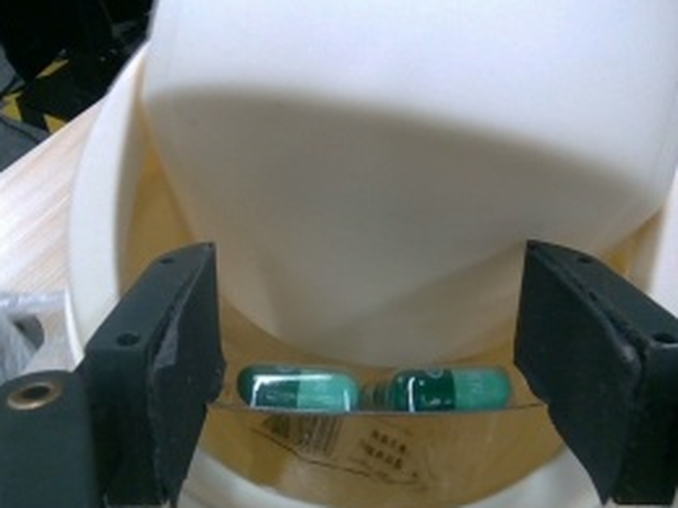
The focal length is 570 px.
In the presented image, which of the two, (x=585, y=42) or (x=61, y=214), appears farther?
(x=61, y=214)

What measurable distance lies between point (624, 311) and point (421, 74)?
4.2 centimetres

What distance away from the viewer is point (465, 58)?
8.1 centimetres

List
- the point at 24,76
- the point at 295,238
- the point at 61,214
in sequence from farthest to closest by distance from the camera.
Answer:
the point at 24,76
the point at 61,214
the point at 295,238

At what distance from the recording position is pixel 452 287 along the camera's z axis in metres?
0.096

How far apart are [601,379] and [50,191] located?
32.1 cm

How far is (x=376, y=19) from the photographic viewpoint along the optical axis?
8.1cm

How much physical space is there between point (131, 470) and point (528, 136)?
0.232ft

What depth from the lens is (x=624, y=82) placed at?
0.278ft

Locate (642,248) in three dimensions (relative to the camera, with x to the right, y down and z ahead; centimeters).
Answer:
(5.1, -0.1, 9.8)

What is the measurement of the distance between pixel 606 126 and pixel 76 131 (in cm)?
34.7

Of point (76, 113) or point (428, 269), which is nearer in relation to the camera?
point (428, 269)

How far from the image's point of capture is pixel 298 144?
9.0 cm

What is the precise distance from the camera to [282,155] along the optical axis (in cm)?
9.2

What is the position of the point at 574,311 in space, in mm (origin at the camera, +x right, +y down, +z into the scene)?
(33, 8, 81)

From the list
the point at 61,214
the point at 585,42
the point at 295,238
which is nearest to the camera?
the point at 585,42

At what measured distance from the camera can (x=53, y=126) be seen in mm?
1335

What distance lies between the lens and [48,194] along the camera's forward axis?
31.9 cm

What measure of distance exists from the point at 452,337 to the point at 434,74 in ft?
0.160

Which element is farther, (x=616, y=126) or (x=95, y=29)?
(x=95, y=29)

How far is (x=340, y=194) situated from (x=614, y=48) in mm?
46

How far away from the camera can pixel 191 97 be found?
0.291 feet

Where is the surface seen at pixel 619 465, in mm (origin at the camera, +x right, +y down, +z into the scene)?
(35, 27, 73)
